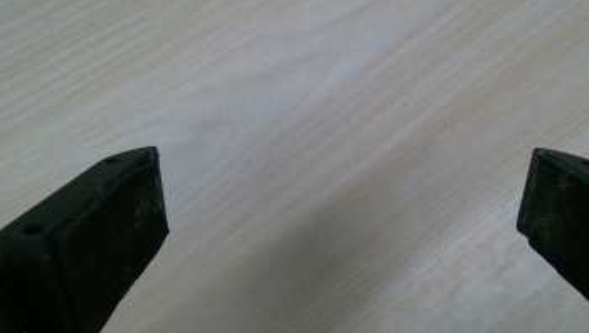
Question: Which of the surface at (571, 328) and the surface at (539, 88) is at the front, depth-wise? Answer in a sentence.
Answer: Comparing how far the surface at (571, 328) and the surface at (539, 88) are from the camera, the nearer is the surface at (571, 328).

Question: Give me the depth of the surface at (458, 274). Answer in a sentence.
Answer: The surface at (458, 274) lies at roughly 14.6 cm from the camera.

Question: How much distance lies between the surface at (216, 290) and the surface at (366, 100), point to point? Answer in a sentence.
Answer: The 3D distance between the surface at (216, 290) and the surface at (366, 100) comes to 10.3 cm.

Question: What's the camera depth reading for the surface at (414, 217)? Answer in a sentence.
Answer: In camera coordinates, the surface at (414, 217) has a depth of 15.2 cm.

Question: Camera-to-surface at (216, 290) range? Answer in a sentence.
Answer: By my estimate, the surface at (216, 290) is 14.9 cm from the camera.

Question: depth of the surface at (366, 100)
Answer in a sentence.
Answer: The camera is separated from the surface at (366, 100) by 16.3 cm.

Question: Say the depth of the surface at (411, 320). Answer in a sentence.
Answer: The z-distance from the camera to the surface at (411, 320) is 14.3 cm.

